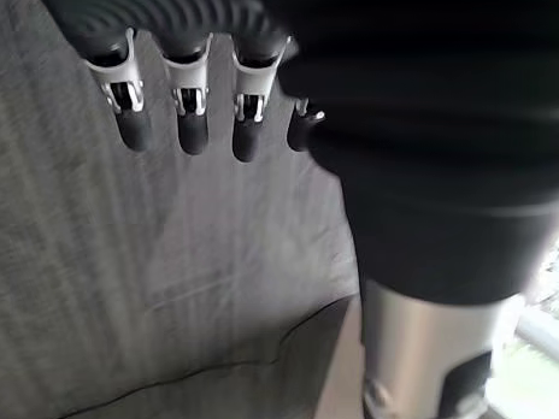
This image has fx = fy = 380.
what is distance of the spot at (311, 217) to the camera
I'd say 110.2 cm.

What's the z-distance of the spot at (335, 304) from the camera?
The camera is 147.0 cm from the spot at (335, 304).

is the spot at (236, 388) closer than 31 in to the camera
No

